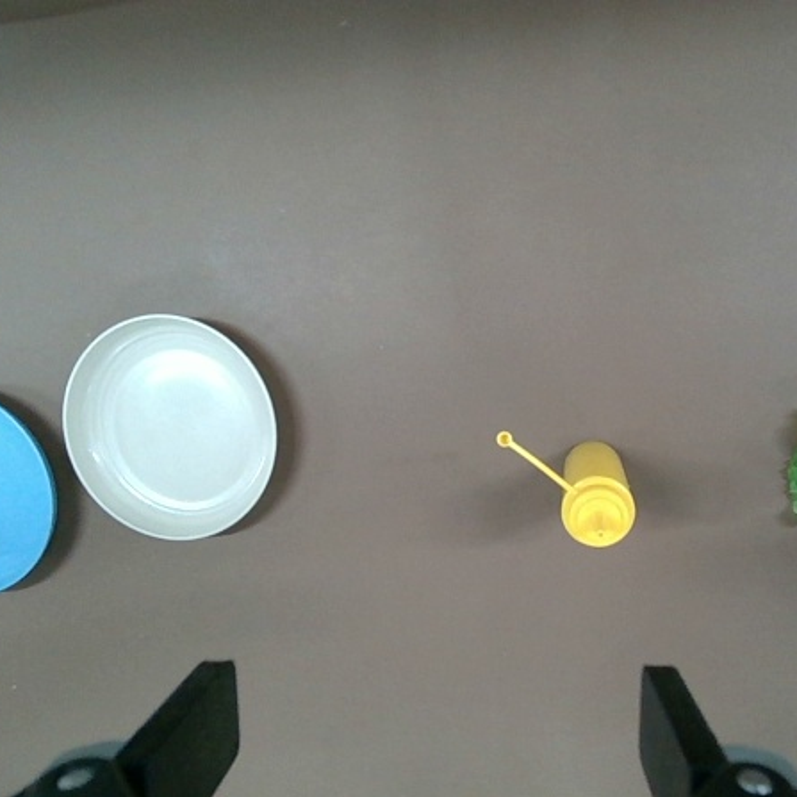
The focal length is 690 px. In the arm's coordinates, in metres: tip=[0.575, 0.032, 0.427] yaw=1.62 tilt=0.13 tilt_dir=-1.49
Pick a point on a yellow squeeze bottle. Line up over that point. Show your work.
Yellow squeeze bottle: at (599, 509)
Where the gripper would land: (538, 440)
Error right in the image ≈ 0.046 m
Error up in the image ≈ -0.023 m
Image right, in the arm's axes = (cos(yaw), sin(yaw)) = (cos(1.62), sin(1.62)) = (-0.049, 0.999)
Image up, in the arm's axes = (-sin(yaw), cos(yaw)) = (-0.999, -0.049)
Move = error right × image right + error up × image up = 0.046 × (-0.049, 0.999) + (-0.023) × (-0.999, -0.049) = (0.021, 0.047) m
Target = tip + move = (0.575, 0.032) + (0.021, 0.047) = (0.596, 0.079) m
Distance to move = √(0.021² + 0.047²) = 0.051 m
Lined up to begin with (within 0.02 m)? 0.051 ≥ 0.02, so no
